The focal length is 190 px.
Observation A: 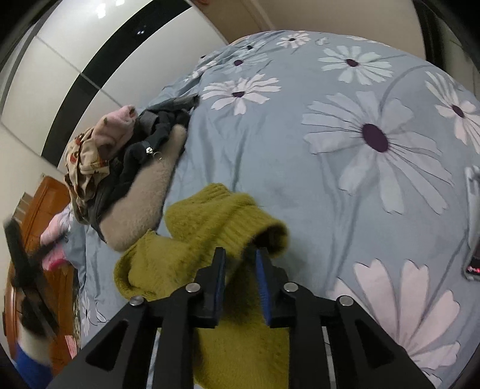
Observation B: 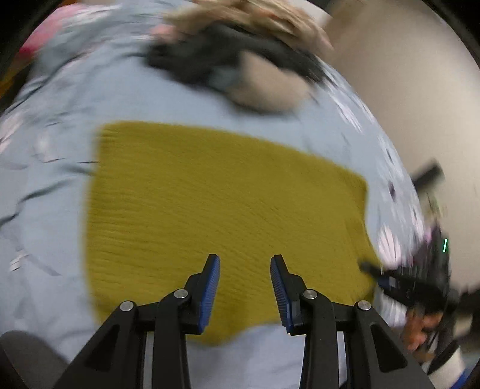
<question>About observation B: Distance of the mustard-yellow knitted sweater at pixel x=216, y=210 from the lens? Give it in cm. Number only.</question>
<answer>20.2</answer>
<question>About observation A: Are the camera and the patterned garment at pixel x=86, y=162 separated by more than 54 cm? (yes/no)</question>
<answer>no</answer>
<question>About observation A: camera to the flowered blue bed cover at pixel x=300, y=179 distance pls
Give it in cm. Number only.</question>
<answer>23.6</answer>
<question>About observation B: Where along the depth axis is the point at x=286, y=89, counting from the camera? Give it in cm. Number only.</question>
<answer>27.7</answer>
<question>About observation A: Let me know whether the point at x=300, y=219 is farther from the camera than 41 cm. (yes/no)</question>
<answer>no</answer>
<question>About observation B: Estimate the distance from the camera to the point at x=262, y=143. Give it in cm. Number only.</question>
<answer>24.8</answer>
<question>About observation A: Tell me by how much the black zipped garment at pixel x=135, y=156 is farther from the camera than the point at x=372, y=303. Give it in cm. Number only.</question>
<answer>20.8</answer>
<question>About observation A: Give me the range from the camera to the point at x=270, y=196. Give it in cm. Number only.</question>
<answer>25.4</answer>
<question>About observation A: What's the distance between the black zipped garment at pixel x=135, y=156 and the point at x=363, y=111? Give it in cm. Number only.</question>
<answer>43.9</answer>
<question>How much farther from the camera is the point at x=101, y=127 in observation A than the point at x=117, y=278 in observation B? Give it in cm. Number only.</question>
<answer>15.7</answer>
